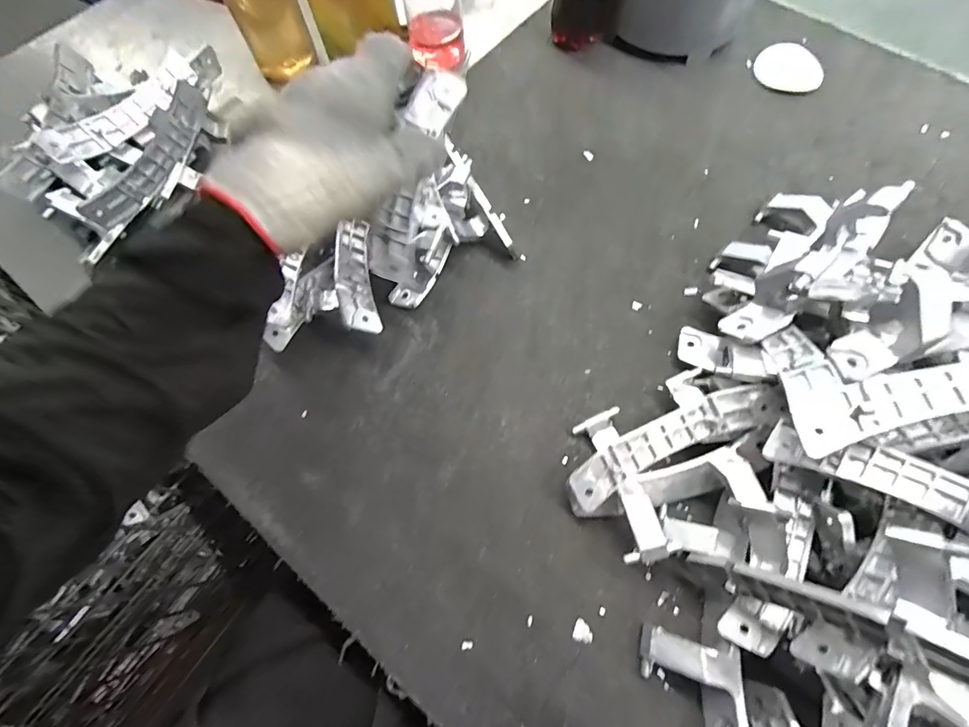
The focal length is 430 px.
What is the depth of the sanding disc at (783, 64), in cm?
47.9
